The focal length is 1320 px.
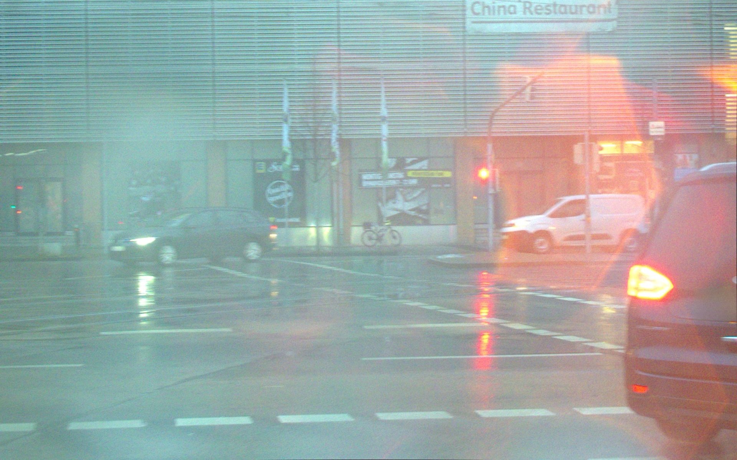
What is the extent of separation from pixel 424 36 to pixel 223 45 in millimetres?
8580

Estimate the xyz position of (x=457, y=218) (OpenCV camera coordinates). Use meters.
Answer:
(3.95, -0.29, 56.91)

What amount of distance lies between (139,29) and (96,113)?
3.99 metres

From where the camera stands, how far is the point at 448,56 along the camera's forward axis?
56.3 metres

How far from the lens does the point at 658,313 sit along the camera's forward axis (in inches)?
271

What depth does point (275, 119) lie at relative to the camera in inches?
2210

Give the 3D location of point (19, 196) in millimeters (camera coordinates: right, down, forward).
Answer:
(-15414, -1270, 58547)

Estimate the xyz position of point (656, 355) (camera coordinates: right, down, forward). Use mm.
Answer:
(1489, 662, 6745)

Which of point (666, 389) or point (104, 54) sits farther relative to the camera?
point (104, 54)

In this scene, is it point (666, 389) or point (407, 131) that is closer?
point (666, 389)

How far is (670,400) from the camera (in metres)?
6.80

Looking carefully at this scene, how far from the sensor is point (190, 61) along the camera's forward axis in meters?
56.1

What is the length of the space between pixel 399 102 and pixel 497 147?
5.58m

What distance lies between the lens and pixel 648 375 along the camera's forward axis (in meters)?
6.90

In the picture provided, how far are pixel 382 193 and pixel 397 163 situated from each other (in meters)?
2.72

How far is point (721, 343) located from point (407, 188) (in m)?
50.3

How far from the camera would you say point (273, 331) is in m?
56.5

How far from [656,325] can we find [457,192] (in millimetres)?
50007

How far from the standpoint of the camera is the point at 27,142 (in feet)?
192

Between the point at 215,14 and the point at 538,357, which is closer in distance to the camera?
the point at 538,357

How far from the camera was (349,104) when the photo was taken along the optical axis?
2216 inches
